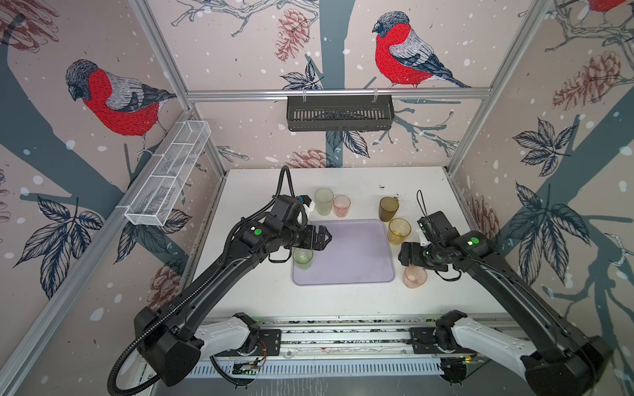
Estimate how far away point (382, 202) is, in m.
0.987
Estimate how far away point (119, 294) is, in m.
0.662
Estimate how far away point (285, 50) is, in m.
0.851
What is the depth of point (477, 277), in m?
0.492
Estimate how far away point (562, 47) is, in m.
0.668
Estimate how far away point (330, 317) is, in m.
0.817
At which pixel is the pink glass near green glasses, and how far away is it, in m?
(341, 203), 1.057 m
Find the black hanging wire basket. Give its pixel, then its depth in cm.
(304, 113), 95.2 cm
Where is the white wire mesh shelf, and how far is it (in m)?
(149, 207), 0.703 m
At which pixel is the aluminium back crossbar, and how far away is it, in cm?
(292, 94), 93.8 cm
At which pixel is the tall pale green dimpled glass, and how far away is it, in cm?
(323, 197), 98.6 cm
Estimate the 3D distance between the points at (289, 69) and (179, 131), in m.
0.460
